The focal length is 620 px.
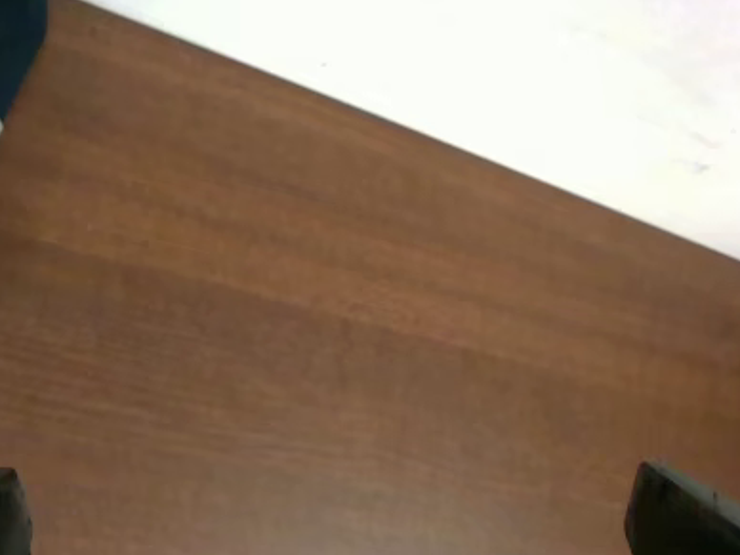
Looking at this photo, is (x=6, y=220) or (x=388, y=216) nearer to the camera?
(x=6, y=220)

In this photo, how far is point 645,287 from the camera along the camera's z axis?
554 mm

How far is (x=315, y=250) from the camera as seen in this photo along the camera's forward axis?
41.7 cm

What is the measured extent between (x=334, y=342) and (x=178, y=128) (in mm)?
171

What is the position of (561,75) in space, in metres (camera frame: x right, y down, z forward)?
(0.113, -0.119, 0.372)

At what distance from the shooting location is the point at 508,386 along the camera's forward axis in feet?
1.552

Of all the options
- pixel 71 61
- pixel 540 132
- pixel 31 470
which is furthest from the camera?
pixel 540 132

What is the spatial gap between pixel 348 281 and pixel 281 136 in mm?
108

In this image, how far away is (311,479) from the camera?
1.293ft

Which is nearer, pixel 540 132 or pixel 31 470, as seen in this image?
pixel 31 470

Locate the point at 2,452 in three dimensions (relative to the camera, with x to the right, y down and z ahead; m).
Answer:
(-0.197, 0.094, 0.319)

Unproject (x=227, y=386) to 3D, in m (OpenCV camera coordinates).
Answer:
(-0.088, 0.067, 0.378)

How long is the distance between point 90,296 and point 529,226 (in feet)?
1.087

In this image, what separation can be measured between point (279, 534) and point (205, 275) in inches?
6.60

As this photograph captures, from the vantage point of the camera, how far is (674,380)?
21.83 inches

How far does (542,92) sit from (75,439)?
345 mm

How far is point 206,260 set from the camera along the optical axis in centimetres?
38.3

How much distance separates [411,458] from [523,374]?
0.115 metres

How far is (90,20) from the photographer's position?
1.213ft

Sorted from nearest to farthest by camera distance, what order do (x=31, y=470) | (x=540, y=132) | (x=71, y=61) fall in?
(x=31, y=470) → (x=71, y=61) → (x=540, y=132)

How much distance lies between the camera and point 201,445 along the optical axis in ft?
1.201

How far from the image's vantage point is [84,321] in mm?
346

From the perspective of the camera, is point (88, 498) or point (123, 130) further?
point (123, 130)
